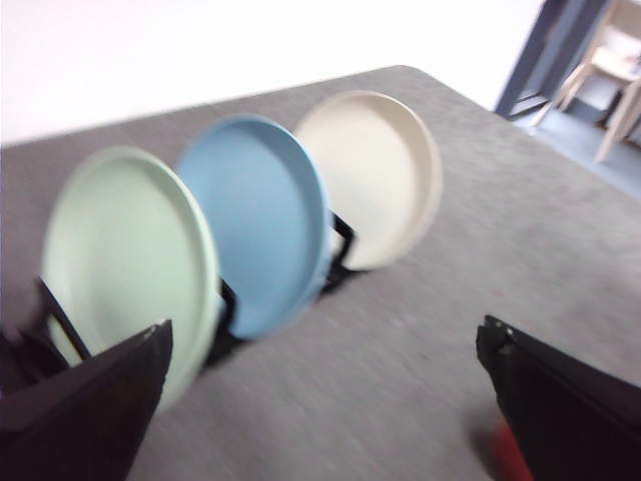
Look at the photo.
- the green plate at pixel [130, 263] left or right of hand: Left
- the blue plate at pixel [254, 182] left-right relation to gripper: Left
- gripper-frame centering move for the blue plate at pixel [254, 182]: 73 millimetres to the left, 32 millimetres down
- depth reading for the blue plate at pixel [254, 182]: 454 millimetres
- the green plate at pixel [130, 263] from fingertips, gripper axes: 171 millimetres to the left, 84 millimetres down, 249 millimetres forward
